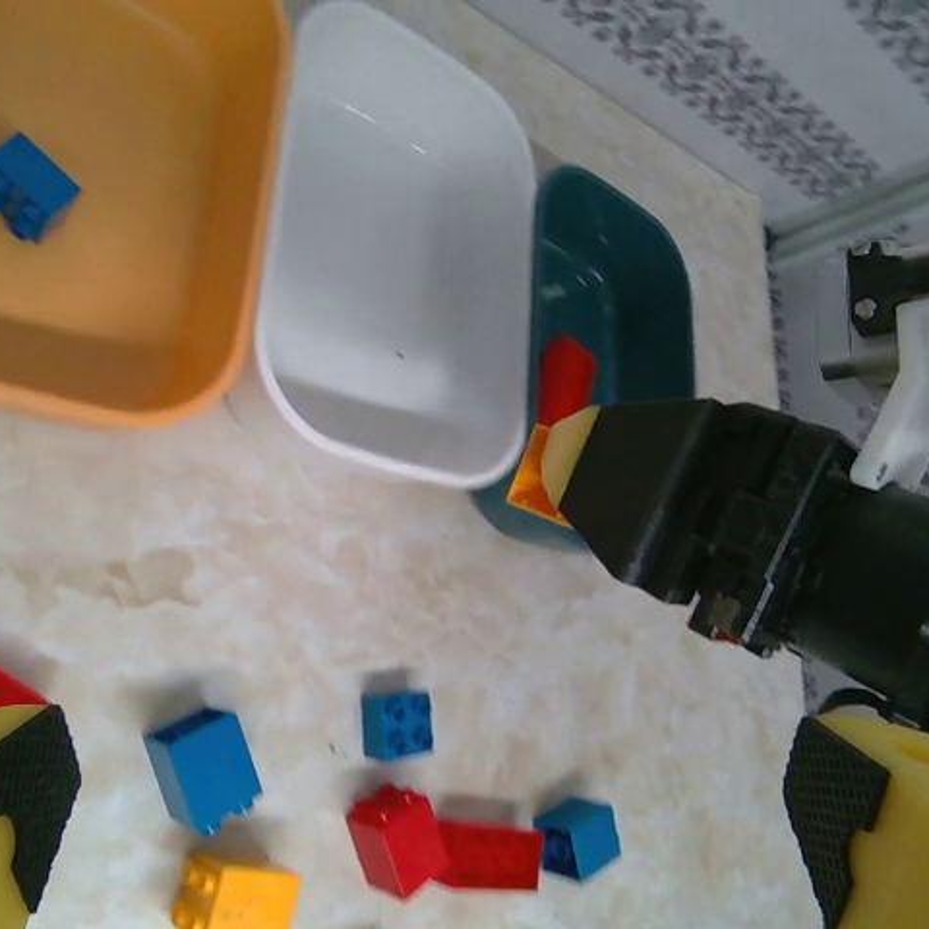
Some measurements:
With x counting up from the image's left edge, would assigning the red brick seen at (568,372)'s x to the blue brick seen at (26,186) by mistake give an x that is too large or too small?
Too large

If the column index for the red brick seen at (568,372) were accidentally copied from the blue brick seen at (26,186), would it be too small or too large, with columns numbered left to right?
Too small

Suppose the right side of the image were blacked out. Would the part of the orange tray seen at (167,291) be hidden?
No

